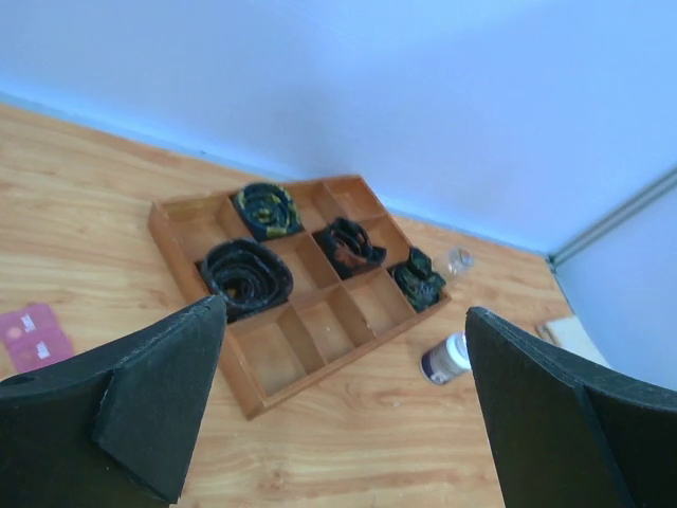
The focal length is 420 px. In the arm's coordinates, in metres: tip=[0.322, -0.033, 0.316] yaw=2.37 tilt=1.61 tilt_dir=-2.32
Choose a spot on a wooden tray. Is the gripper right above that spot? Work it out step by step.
Wooden tray: pixel (280, 349)
Going straight down, the gripper lands at: (177, 492)
Gap right in the picture ≈ 0.072 m
Gap up in the picture ≈ 0.158 m
Picture right, in the arm's axes = (cos(yaw), sin(yaw)) = (cos(2.37), sin(2.37)) = (-0.717, 0.697)
Picture up, in the arm's axes = (-sin(yaw), cos(yaw)) = (-0.697, -0.717)
Move = gap right × picture right + gap up × picture up = 0.072 × (-0.717, 0.697) + 0.158 × (-0.697, -0.717) = (-0.162, -0.063) m
New position = tip + move = (0.322, -0.033) + (-0.162, -0.063) = (0.160, -0.096) m
Length of the move = √((-0.162)² + (-0.063)²) = 0.174 m
Lined up (within 0.02 m)? 0.174 ≥ 0.02, so no
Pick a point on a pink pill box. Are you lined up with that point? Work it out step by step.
Pink pill box: pixel (34, 339)
Going straight down, the gripper lands at: (177, 492)
Gap right in the picture ≈ -0.157 m
Gap up in the picture ≈ 0.101 m
Picture right, in the arm's axes = (cos(yaw), sin(yaw)) = (cos(2.37), sin(2.37)) = (-0.717, 0.697)
Picture up, in the arm's axes = (-sin(yaw), cos(yaw)) = (-0.697, -0.717)
Move = gap right × picture right + gap up × picture up = -0.157 × (-0.717, 0.697) + 0.101 × (-0.697, -0.717) = (0.042, -0.182) m
New position = tip + move = (0.322, -0.033) + (0.042, -0.182) = (0.364, -0.215) m
Length of the move = √(0.042² + (-0.182)²) = 0.187 m
Lined up (within 0.02 m)? 0.187 ≥ 0.02, so no
